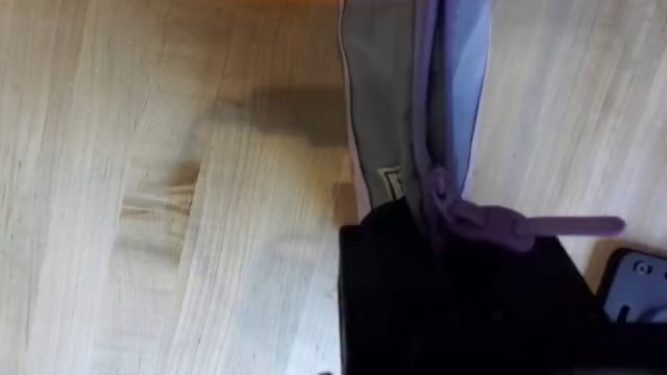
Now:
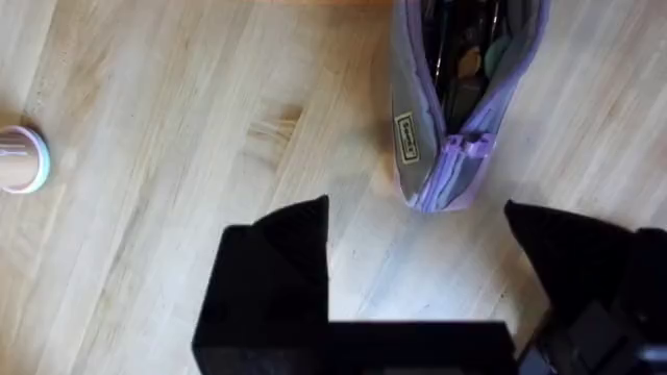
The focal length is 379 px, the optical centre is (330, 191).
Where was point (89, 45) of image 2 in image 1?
out of view
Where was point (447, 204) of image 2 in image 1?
moved
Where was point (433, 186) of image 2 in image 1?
moved
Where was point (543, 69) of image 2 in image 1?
[517, 61]
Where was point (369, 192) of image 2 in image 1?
[321, 264]
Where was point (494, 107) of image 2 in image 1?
moved
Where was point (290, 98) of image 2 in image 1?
[176, 152]
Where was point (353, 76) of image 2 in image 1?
[265, 107]
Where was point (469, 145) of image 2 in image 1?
moved
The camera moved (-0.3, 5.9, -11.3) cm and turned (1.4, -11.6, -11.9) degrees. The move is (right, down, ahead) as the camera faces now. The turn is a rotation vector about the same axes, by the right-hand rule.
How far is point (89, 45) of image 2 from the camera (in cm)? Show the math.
Same point in image 1: out of view, so can't triangulate
Estimated depth ≈ 43.1 cm
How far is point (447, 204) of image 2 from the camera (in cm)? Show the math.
Same point in image 1: it moved, so can't triangulate
Estimated depth ≈ 31.9 cm
